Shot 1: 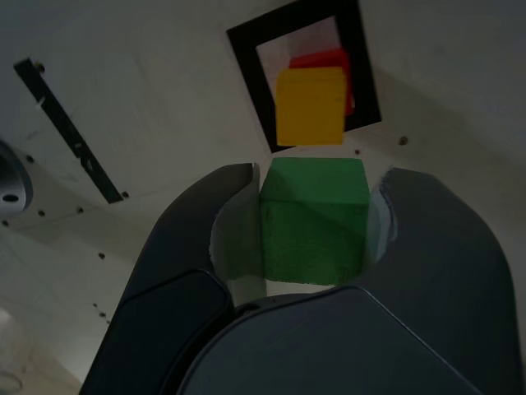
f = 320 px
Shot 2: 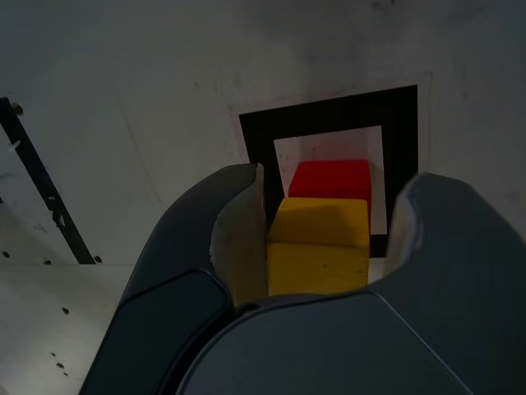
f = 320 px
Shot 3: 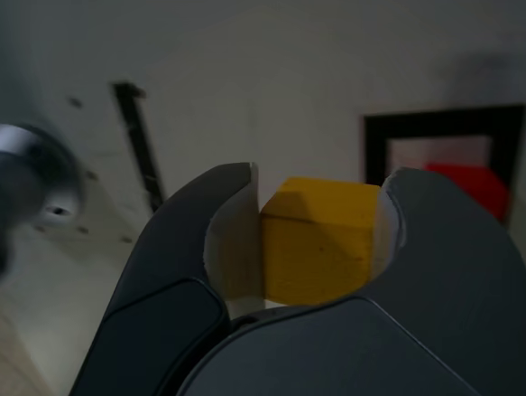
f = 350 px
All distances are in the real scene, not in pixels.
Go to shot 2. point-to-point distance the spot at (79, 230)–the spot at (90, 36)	6.3 inches
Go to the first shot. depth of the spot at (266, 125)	11.0 inches
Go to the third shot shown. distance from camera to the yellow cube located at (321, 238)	4.4 inches
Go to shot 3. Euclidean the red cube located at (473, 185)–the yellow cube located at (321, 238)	6.0 inches
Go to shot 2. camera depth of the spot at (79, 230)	10.8 inches
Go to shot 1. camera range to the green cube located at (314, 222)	4.1 inches
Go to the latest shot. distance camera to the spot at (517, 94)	8.4 inches
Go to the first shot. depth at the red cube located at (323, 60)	9.3 inches
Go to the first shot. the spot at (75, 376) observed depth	22.2 inches
